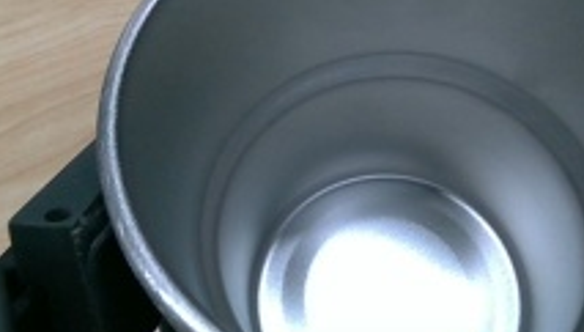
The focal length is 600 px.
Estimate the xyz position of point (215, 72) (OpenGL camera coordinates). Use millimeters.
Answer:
(-11, 13, -85)

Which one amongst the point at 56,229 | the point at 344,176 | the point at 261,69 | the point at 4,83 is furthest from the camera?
the point at 4,83

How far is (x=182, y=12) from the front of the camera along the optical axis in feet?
0.253

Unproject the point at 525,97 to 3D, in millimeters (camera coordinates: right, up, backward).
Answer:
(37, 11, -91)

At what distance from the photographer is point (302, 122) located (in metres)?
0.099

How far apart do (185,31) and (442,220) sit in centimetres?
6.0

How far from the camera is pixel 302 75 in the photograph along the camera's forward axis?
9.4 cm

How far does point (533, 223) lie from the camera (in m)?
0.098

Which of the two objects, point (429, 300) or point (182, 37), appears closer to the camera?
point (182, 37)

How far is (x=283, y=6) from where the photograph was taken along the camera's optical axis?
8.6 centimetres

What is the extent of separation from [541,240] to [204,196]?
56mm

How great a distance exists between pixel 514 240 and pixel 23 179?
197 millimetres

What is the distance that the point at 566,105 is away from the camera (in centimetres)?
8.6

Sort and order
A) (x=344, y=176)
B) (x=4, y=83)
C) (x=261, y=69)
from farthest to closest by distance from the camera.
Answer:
(x=4, y=83) → (x=344, y=176) → (x=261, y=69)

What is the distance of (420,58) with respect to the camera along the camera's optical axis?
94mm

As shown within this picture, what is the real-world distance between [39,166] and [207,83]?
179 millimetres

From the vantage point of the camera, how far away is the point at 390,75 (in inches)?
3.78

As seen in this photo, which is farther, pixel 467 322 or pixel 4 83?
pixel 4 83

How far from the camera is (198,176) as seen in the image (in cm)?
8.7

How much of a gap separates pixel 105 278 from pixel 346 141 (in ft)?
0.158

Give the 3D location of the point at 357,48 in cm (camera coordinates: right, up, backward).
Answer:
(1.1, 1.9, -9.3)

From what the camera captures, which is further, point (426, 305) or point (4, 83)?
point (4, 83)

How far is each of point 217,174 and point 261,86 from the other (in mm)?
15
